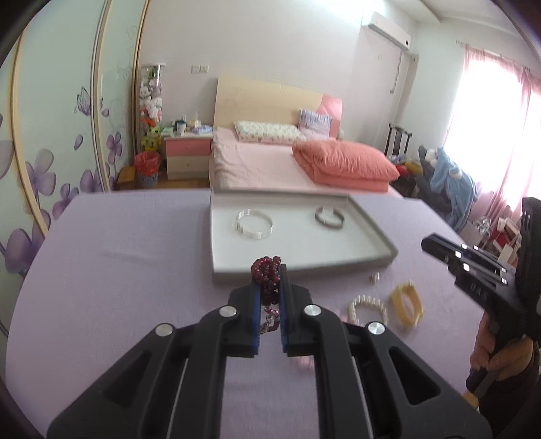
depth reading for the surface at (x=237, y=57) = 1.61 m.
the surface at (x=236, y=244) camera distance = 0.33 m.
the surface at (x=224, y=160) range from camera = 1.38 m.
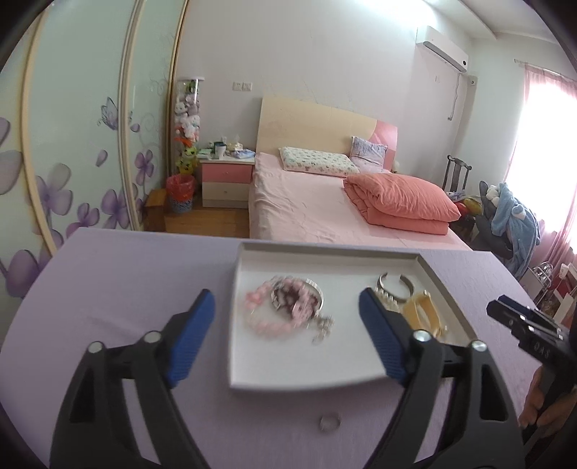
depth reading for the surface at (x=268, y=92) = 1.74 m.
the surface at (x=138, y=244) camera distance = 0.31 m.
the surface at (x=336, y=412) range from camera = 0.16 m.
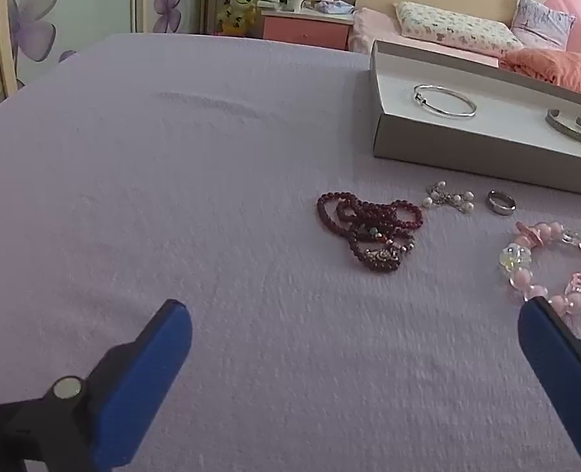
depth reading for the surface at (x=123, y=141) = 0.27 m.
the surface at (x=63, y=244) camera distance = 0.19 m.
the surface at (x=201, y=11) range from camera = 2.00 m.
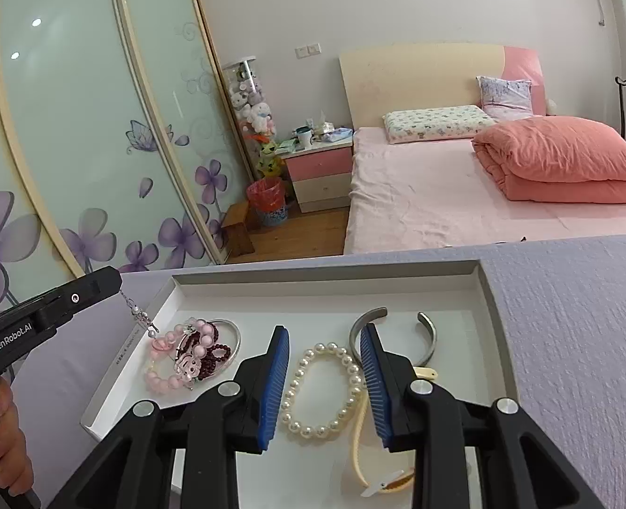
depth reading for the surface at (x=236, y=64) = 1.65 m.
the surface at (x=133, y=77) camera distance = 1.06 m.
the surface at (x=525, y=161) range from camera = 0.71 m.
